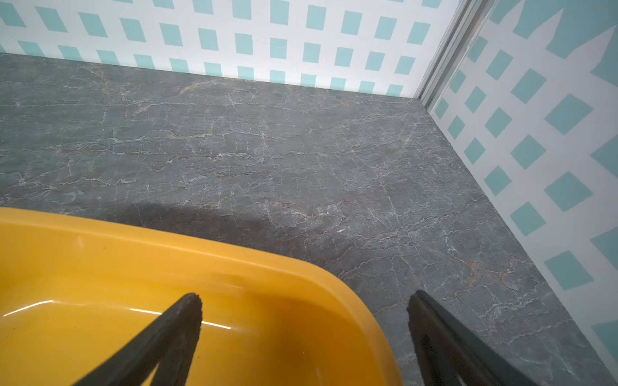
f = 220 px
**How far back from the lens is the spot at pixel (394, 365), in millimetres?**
94mm.

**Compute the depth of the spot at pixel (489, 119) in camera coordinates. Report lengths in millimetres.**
319mm.

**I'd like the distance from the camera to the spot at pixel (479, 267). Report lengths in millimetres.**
212mm.

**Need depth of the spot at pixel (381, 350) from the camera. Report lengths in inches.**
3.8in.

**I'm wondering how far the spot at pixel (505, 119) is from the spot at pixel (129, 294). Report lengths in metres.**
0.451m.

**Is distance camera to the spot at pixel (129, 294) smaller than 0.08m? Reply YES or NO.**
NO.

